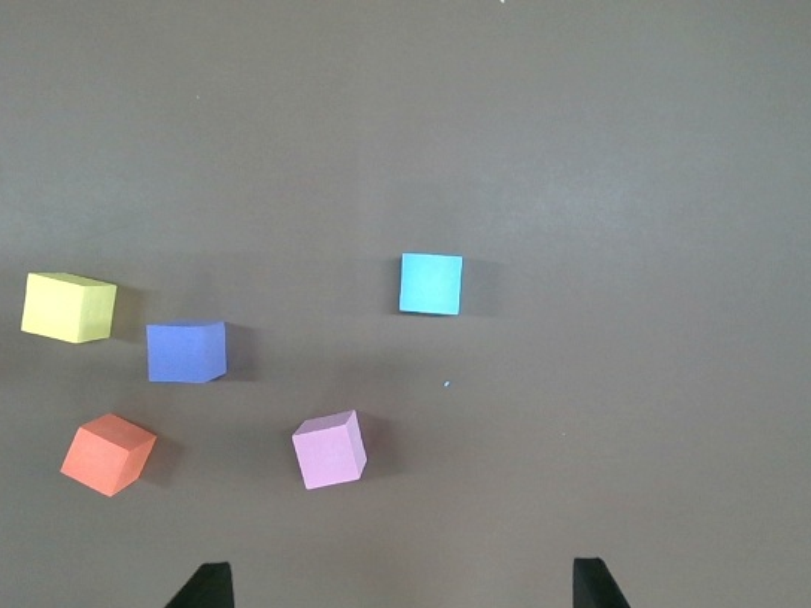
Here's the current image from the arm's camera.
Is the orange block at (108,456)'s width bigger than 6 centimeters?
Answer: yes
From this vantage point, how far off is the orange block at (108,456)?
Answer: 61.9 centimeters
